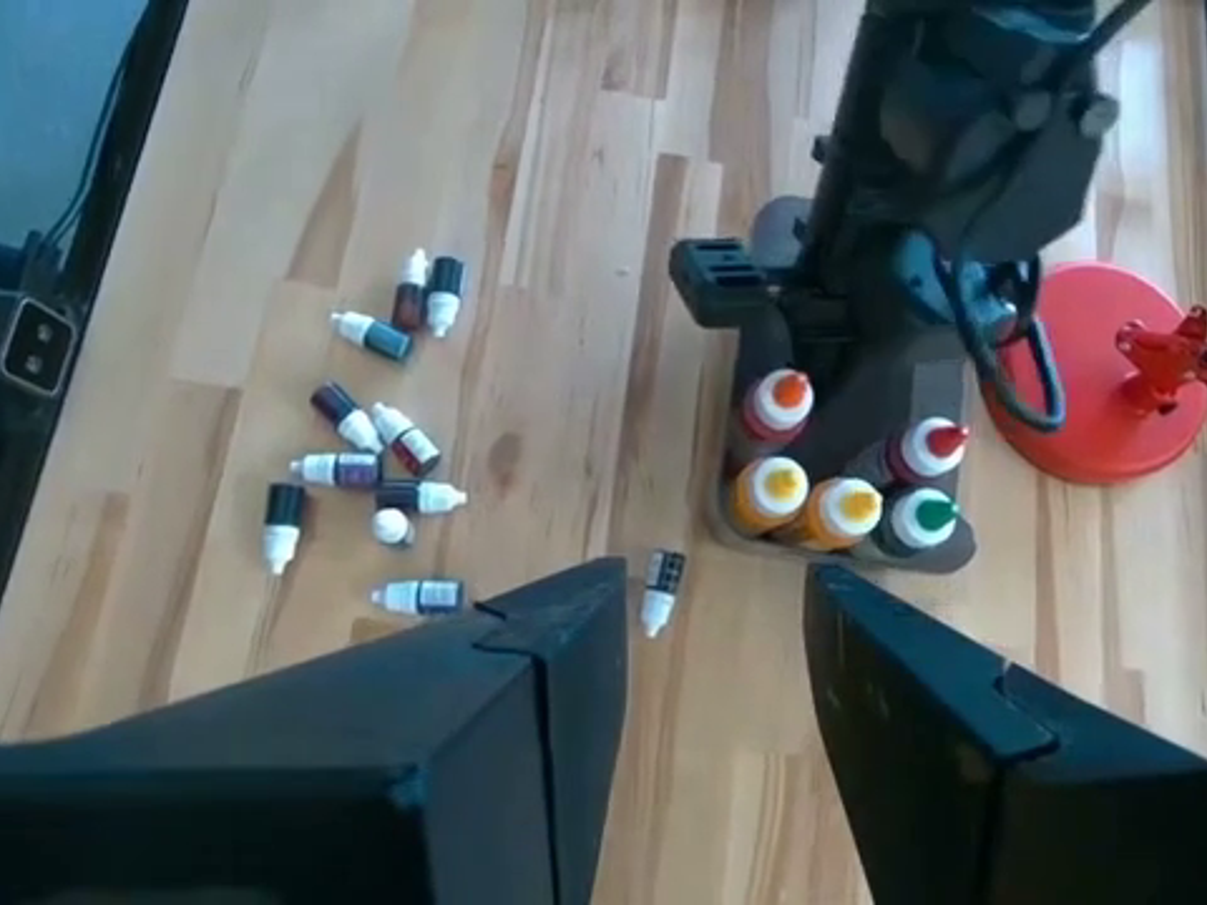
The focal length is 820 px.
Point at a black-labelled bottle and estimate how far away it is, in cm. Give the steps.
Location: (335, 468)
Endpoints: (290, 471), (378, 471)
Size in pixels = 378 − 290 = 88 px
Actual size ≈ 5.0 cm
Depth = focal length × actual size ÷ size in pixels = 820 × 5.0 ÷ 88 = 46.6 cm
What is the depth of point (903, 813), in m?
0.075
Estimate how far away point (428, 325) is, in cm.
48.7
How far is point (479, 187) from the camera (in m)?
0.519
